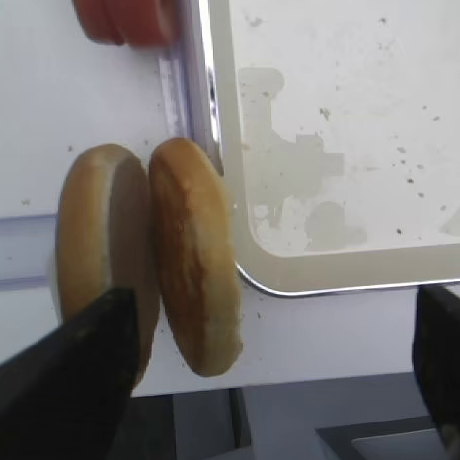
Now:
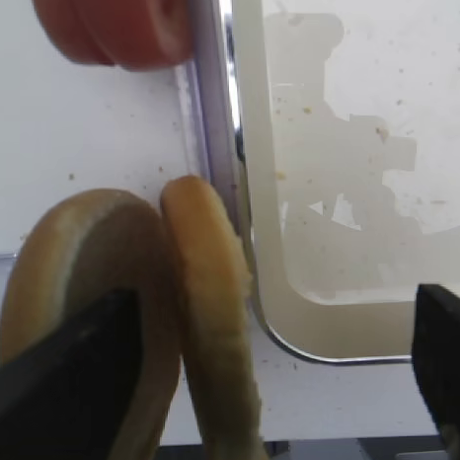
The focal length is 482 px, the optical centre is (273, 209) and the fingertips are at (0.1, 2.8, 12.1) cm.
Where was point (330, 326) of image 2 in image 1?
[288, 271]
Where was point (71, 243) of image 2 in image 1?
[106, 174]
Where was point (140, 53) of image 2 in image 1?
[145, 32]
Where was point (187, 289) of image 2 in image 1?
[187, 210]
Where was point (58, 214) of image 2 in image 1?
[90, 155]
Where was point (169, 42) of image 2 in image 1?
[164, 26]
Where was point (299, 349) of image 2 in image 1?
[264, 286]
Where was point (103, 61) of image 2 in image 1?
[115, 40]
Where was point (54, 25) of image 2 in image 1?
[84, 7]
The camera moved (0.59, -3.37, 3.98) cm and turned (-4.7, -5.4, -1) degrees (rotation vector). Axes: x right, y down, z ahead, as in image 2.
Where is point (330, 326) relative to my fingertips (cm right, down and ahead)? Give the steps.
In image 1: (288, 271)
Lens distortion: small
With the camera's turn undone = (288, 271) rotated by (4.7, 5.4, 1) degrees = (333, 232)
Disparity in y = 232 - 326 = -94 px
Pixels from centre = 232 - 209 = 23 px
Depth = (focal length · move down - pixels from centre · move ahead) / disparity = (482 · (-3.37) - 23 · 3.98) / (-94) = (-1624.34 - 91.54) / (-94) = -1715.88 / (-94) = 18.3 cm
Right of the camera = (x - centre x) · depth / focal length = (330 - 273) · 18.3 / 482 = 2.2 cm
Down from the camera = (y - centre y) · depth / focal length = (326 - 209) · 18.3 / 482 = 4.4 cm
Offset = (right, down, depth) - fingertips = (2.2, 4.4, 18.3) - (0.1, 2.8, 12.1) = (2.1, 1.6, 6.2) cm
Between the fingers? no
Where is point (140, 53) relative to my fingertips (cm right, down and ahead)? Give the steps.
In image 1: (145, 32)
Lens distortion: small
With the camera's turn undone = (145, 32) rotated by (4.7, 5.4, 1) degrees = (193, -12)
Disparity in y = -12 - 53 = -65 px
Pixels from centre = -12 - 209 = -221 px
Depth = (focal length · move down - pixels from centre · move ahead) / disparity = (482 · (-3.37) - (-221) · 3.98) / (-65) = (-1624.34 - (-879.58)) / (-65) = -744.76 / (-65) = 11.5 cm
Right of the camera = (x - centre x) · depth / focal length = (140 - 273) · 11.5 / 482 = -3.2 cm
Down from the camera = (y - centre y) · depth / focal length = (53 - 209) · 11.5 / 482 = -3.7 cm
Offset = (right, down, depth) - fingertips = (-3.2, -3.7, 11.5) - (0.1, 2.8, 12.1) = (-3.3, -6.5, -0.6) cm
Between the fingers? no
